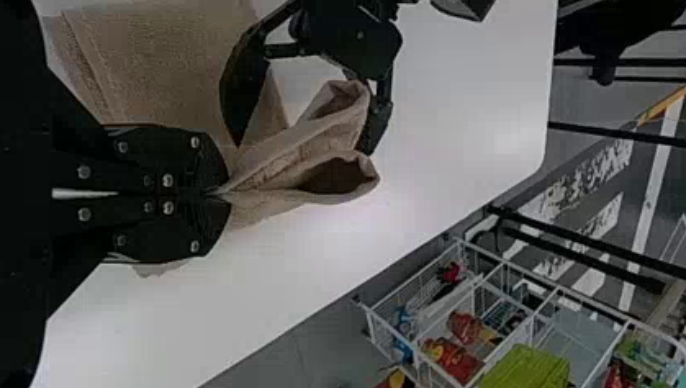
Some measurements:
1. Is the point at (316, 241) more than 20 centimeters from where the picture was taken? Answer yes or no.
Yes.
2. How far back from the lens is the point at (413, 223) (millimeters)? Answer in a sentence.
Along the camera's viewing axis, the point at (413, 223) is 610 millimeters out.
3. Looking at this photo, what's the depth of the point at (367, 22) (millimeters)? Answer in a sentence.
Looking through the camera, the point at (367, 22) is about 280 millimeters away.
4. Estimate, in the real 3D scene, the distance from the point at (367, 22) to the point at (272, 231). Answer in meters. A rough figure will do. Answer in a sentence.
The segment joining the point at (367, 22) and the point at (272, 231) has a length of 0.28 meters.
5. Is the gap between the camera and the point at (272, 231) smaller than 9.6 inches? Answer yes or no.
No.
